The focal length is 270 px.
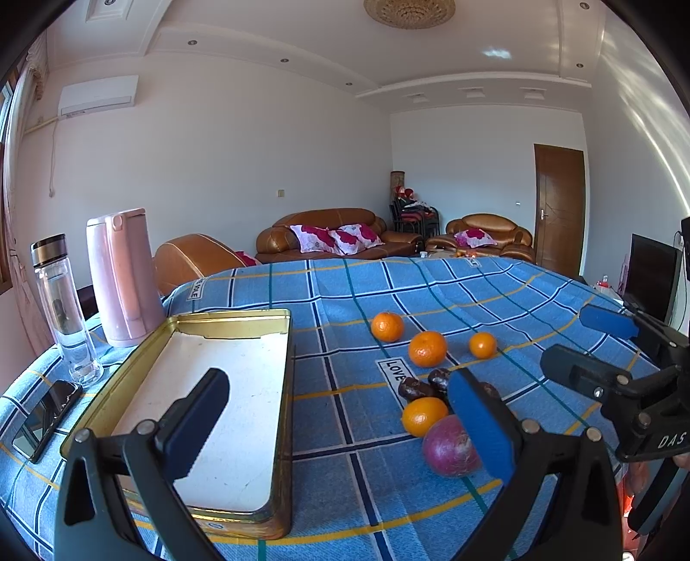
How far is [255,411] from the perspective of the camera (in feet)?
0.77

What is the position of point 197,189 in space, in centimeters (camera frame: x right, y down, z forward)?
(-134.8, -101.9, 215.1)

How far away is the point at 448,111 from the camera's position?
3.40 meters

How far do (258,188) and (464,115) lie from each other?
11.642 feet

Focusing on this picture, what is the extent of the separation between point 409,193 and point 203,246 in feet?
12.05

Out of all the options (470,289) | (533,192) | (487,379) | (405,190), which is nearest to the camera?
(487,379)

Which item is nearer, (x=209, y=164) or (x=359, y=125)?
(x=209, y=164)

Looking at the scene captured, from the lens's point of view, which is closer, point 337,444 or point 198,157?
point 337,444

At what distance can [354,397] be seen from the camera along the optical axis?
0.844ft

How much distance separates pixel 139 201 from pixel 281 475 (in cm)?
253.8

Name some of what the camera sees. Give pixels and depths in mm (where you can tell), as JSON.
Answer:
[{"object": "dark screen", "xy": [651, 276]}, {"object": "clear glass bottle", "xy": [65, 311]}, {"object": "gold tin tray", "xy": [286, 410], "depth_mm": 188}, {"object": "phone", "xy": [45, 417]}, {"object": "pink kettle", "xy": [123, 276], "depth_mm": 286}, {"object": "purple fruit", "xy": [449, 447], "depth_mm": 144}]

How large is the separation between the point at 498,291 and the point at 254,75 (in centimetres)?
326.1

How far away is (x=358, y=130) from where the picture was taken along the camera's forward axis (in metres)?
3.57

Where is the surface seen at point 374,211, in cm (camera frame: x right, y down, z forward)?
(63.6, -140.2, 423.6)

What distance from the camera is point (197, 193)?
216.5cm

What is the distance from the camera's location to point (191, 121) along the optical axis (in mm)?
1855

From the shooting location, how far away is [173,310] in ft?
1.49

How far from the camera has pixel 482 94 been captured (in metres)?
2.67
